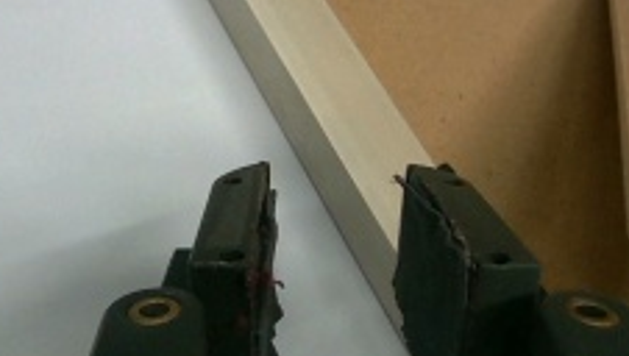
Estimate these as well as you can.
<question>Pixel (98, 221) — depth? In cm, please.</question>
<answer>14.4</answer>
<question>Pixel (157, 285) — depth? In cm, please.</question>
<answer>14.0</answer>
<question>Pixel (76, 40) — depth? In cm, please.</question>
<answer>16.9</answer>
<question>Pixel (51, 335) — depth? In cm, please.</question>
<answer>12.8</answer>
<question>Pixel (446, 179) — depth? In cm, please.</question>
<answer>10.0</answer>
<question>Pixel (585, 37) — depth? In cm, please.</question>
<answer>20.5</answer>
